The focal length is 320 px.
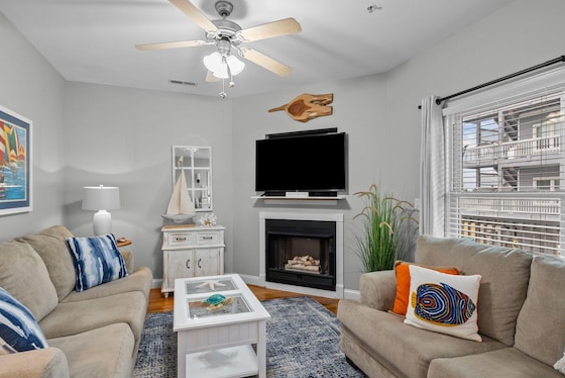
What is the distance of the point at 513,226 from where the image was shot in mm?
2395

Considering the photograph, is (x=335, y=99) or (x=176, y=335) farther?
(x=335, y=99)

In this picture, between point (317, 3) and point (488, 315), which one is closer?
point (488, 315)

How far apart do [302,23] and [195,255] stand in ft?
9.24

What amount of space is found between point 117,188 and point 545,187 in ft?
12.6

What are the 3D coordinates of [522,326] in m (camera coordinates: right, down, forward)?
(1.26, 0.73, 1.72)

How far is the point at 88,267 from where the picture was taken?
257 centimetres

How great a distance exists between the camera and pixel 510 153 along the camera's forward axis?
241cm

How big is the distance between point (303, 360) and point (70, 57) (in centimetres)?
351

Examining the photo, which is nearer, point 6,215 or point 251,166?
point 6,215

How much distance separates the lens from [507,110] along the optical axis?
2420 millimetres

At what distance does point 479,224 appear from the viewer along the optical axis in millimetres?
2654

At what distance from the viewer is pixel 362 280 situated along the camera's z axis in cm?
236

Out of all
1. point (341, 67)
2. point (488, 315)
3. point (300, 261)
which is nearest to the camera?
point (488, 315)

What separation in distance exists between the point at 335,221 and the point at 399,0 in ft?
7.77

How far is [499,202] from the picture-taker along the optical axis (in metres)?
2.49

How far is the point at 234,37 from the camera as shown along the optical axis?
2247 millimetres

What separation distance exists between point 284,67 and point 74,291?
243cm

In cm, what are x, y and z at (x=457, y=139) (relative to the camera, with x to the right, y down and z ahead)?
(153, -43, 286)

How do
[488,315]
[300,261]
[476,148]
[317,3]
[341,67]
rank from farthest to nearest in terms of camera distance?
[300,261] → [341,67] → [476,148] → [317,3] → [488,315]

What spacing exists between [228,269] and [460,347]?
3.30 metres

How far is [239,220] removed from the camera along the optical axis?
14.7 feet

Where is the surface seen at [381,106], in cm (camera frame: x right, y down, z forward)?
(113, -94, 371)
